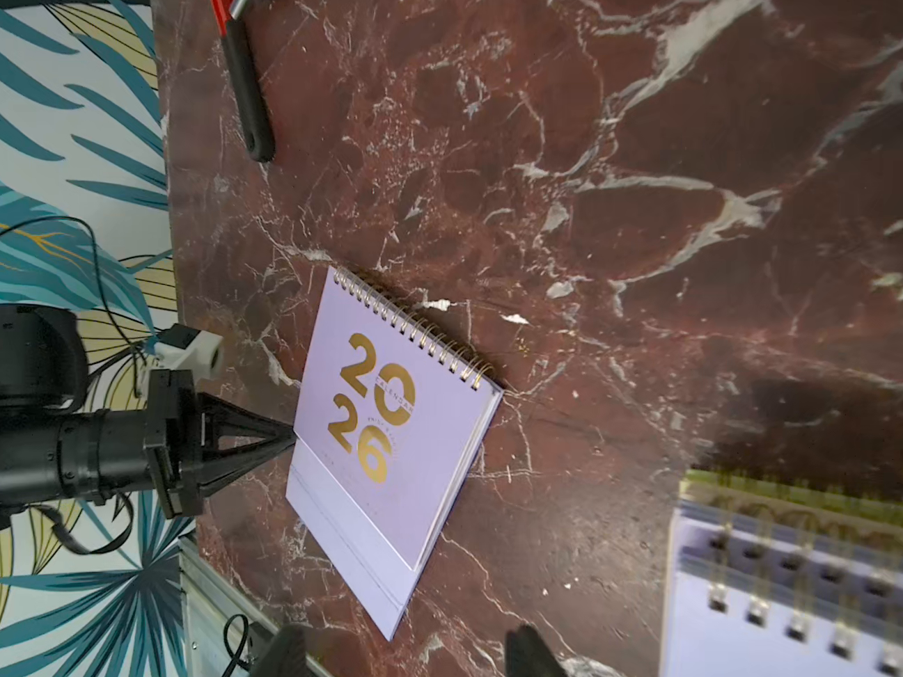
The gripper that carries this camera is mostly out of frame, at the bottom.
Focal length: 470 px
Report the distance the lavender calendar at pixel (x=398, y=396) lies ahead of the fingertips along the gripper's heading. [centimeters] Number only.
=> 20.4
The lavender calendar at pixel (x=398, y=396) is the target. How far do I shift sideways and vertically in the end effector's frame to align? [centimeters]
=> left: 0.6 / down: 5.4
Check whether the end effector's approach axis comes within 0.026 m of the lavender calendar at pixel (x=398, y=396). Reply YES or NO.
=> NO
